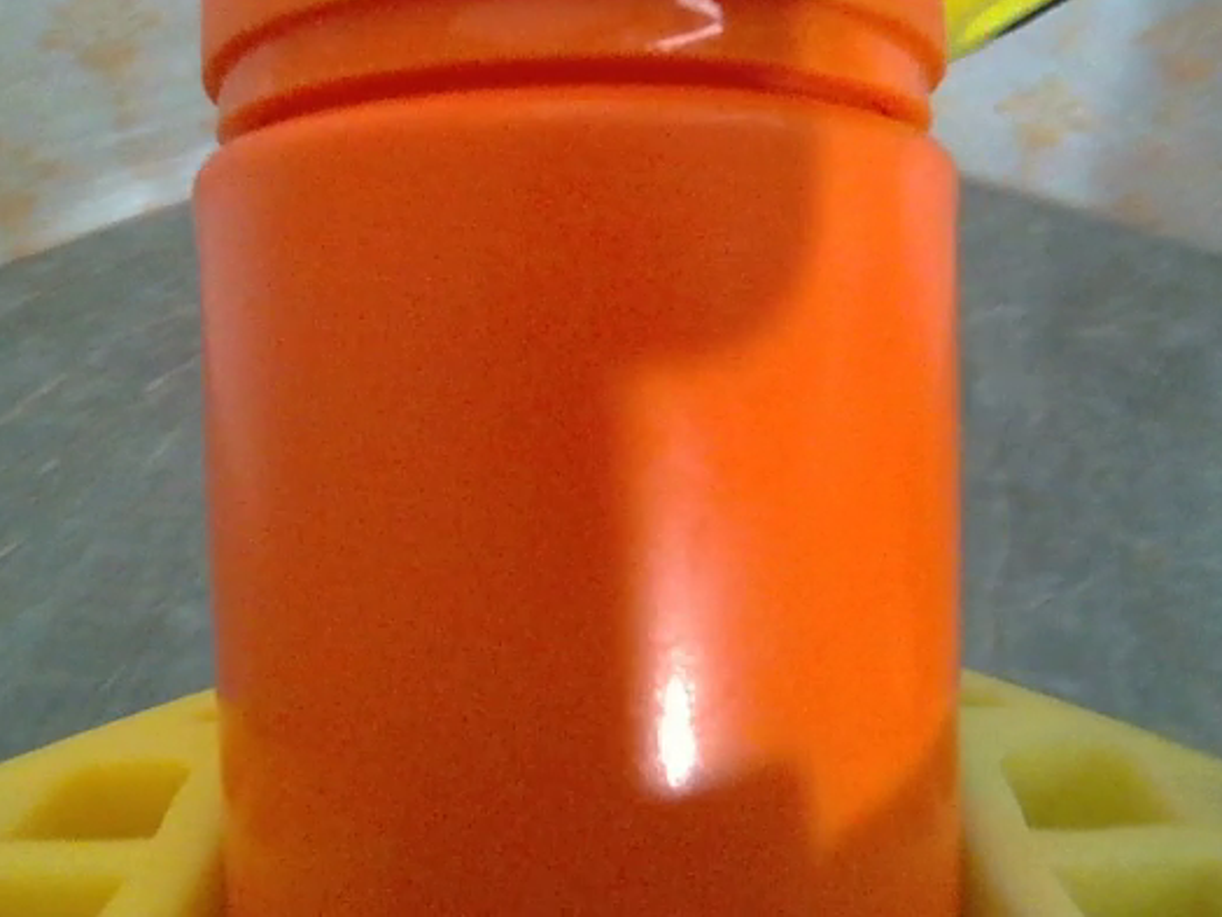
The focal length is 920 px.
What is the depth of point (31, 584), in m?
0.289
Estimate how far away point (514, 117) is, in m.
0.049
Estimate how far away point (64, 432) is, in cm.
35.1
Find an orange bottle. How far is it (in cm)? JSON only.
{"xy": [577, 187], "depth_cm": 4.8}
